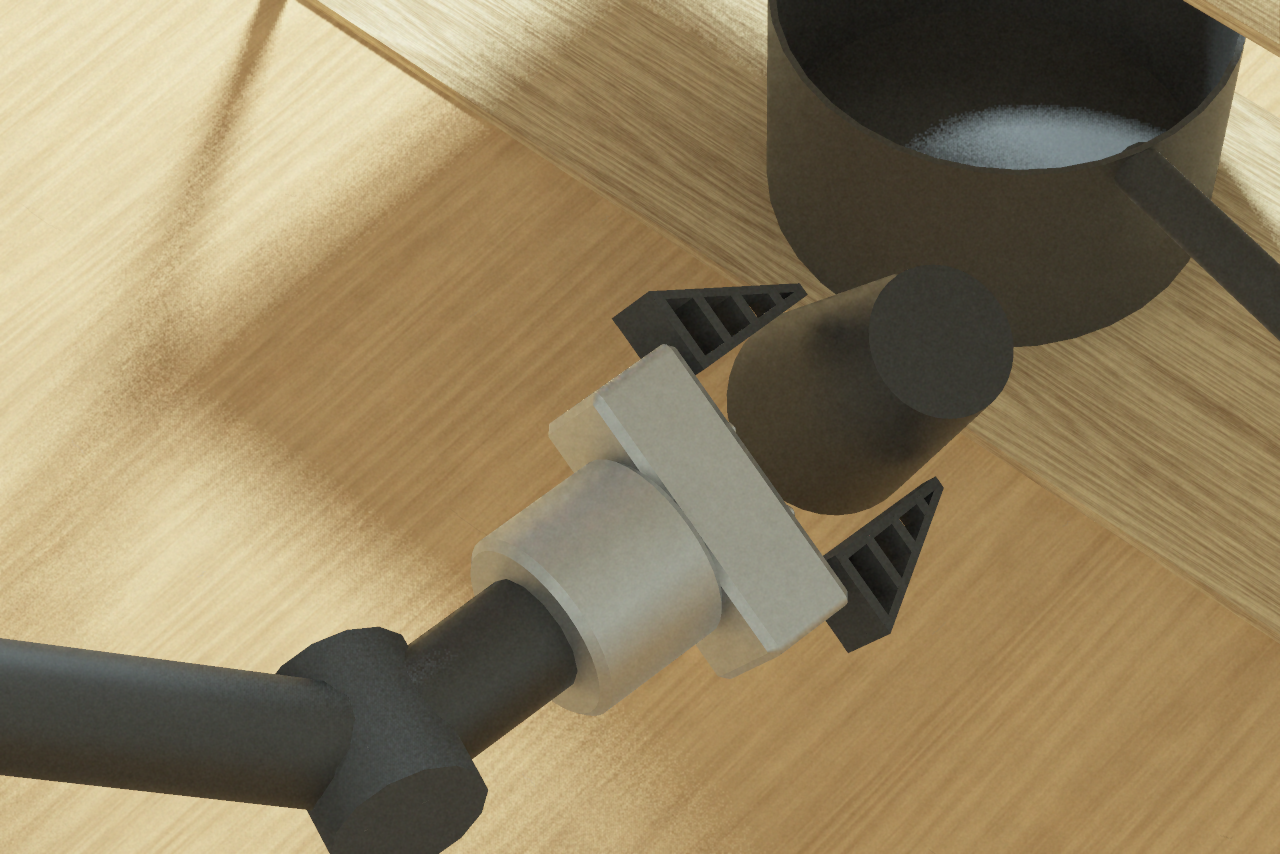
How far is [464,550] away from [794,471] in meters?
0.29

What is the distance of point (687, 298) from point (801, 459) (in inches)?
3.06

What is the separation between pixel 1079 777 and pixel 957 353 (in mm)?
310

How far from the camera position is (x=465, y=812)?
53.37 inches

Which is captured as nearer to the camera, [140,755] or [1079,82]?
[140,755]

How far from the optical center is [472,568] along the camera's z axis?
140.0 cm

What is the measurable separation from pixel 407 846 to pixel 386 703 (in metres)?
0.05

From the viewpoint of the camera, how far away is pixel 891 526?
1.44 meters

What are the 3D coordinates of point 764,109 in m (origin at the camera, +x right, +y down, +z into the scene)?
(0.055, -0.140, 1.874)

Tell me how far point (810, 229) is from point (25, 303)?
13.27 inches

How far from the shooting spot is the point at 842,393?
1.42m

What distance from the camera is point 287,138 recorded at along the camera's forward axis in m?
1.87

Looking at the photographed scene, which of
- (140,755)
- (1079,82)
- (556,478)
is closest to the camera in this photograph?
(140,755)

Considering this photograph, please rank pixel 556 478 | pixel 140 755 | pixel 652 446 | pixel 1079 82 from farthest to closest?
pixel 1079 82
pixel 556 478
pixel 652 446
pixel 140 755

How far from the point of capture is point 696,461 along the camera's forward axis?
4.586 ft

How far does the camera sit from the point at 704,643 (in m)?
1.43

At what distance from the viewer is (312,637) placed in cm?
170.8

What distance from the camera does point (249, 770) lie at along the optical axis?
1317 mm

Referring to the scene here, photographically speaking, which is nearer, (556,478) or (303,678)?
(303,678)

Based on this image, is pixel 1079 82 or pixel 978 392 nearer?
pixel 978 392

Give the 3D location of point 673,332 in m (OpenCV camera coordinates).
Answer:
(0.011, -0.032, 1.417)

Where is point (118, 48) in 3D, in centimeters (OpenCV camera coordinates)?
(-23.4, -17.0, 190.2)

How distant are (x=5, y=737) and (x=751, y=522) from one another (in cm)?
26.8
